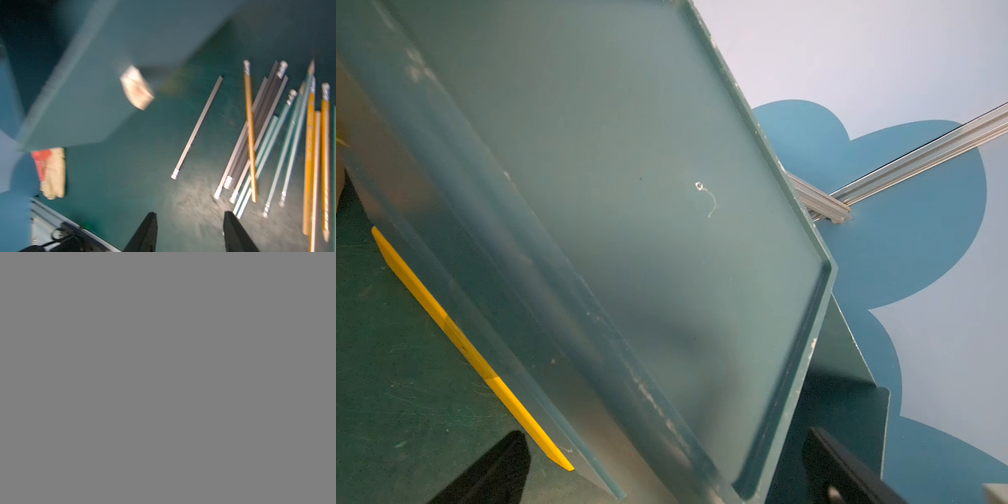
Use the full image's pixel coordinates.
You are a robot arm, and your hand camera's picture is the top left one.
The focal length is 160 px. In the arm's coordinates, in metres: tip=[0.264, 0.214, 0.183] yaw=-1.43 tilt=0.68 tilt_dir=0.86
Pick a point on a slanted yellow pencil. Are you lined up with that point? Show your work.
Slanted yellow pencil: pixel (250, 120)
Where the gripper would land if lowered vertically: (244, 174)
Offset right in the picture ~ 0.009 m
Offset up in the picture ~ 0.076 m
Picture right, in the arm's axes = (cos(yaw), sin(yaw)) = (cos(-1.43), sin(-1.43)) = (0.140, -0.990)
Picture up, in the arm's axes = (-sin(yaw), cos(yaw)) = (0.990, 0.140)
Move = offset right * picture right + offset up * picture up = 0.009 * (0.140, -0.990) + 0.076 * (0.990, 0.140) = (0.076, 0.002) m
Target = tip + move = (0.264, 0.214) + (0.076, 0.002) = (0.340, 0.216) m
Distance to move = sqrt(0.076**2 + 0.002**2) = 0.076 m
Lined up (within 0.02 m)? 0.076 >= 0.02, so no
